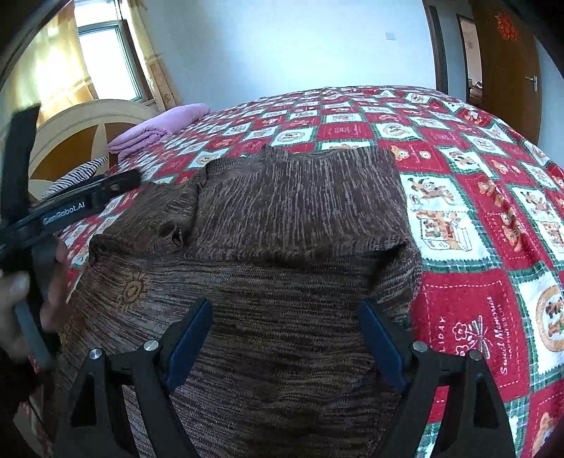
depth at the sleeve at (165,215): 0.269 m
depth to the brown knit sweater at (282,218): 0.186 m
more distant of the small orange sun motif at (132,291) / the folded pink blanket at (154,129): the folded pink blanket
pixel (328,138) camera distance: 0.318 m
depth at pixel (220,191): 0.259 m
pixel (394,72) depth value: 1.327 m
